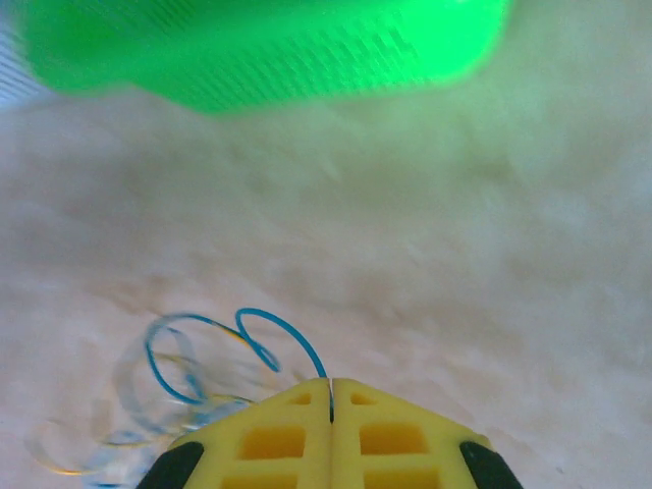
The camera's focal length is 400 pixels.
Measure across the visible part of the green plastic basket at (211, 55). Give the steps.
Actual size: about 22.0 cm
Opposite edges: (26, 56), (487, 56)
Size in the image = 487 - 26 = 461 px
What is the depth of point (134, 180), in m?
0.286
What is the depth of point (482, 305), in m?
0.177
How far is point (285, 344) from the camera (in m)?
0.210
